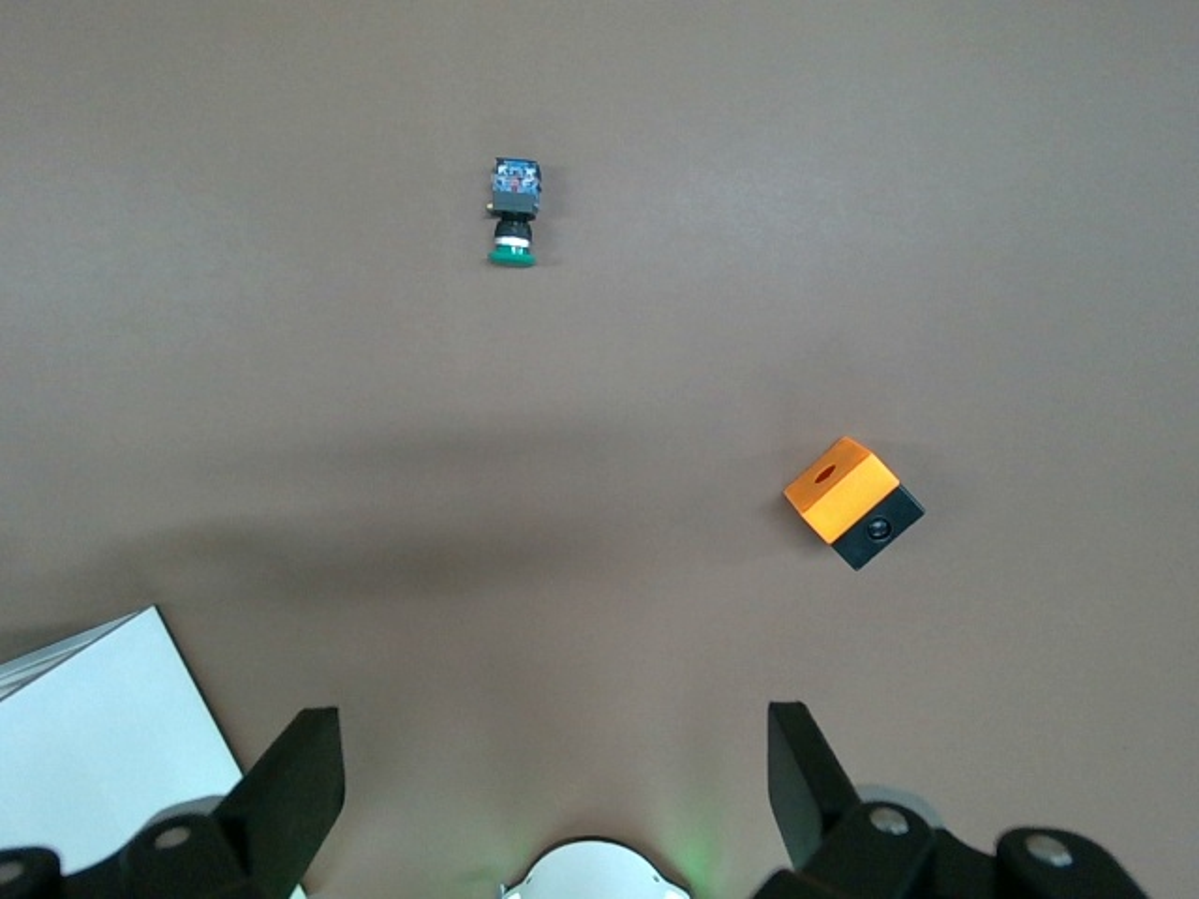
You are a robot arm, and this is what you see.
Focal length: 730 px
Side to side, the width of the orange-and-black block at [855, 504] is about 8.9 centimetres.
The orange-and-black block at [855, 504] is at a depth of 55.4 centimetres.
